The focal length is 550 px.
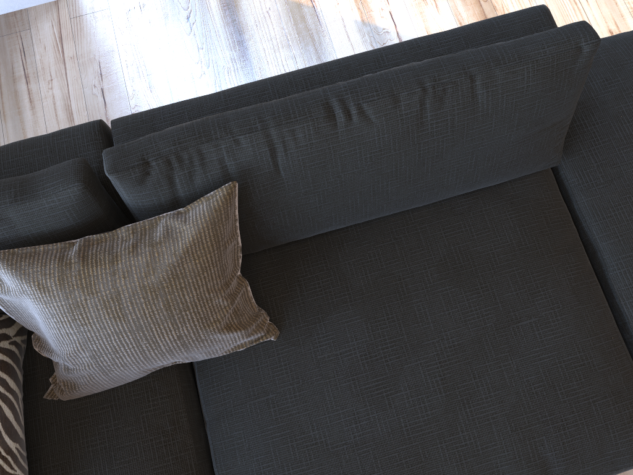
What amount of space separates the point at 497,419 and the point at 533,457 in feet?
0.34

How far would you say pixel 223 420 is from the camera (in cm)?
118

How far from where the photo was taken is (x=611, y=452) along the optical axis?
3.72 feet

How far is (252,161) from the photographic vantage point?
102 centimetres

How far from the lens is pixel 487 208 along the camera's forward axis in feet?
4.18

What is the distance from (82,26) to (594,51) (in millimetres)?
1630

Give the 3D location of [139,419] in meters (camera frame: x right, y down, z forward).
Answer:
(-0.38, 0.37, 1.17)

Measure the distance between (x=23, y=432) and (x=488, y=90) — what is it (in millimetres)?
1135

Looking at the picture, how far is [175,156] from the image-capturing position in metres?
0.99

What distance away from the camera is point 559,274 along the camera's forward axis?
4.02 feet

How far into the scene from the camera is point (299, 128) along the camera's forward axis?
101 centimetres

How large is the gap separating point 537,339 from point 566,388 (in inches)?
4.5

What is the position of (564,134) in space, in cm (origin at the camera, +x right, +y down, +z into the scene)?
(55, -25, 121)

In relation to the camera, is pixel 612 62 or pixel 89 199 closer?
pixel 89 199

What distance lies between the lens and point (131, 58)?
1.85 m

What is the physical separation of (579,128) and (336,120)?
2.23 ft

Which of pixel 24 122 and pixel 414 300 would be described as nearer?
pixel 414 300

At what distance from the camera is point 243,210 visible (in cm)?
109

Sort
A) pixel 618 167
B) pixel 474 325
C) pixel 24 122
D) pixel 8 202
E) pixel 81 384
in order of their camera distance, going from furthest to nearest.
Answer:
pixel 24 122 > pixel 618 167 > pixel 474 325 > pixel 81 384 > pixel 8 202

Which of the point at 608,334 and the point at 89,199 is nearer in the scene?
the point at 89,199

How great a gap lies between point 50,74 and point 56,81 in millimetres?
36

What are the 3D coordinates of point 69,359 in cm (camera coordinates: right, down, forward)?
(-48, 22, 106)

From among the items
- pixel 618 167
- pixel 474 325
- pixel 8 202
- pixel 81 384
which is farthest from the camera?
pixel 618 167
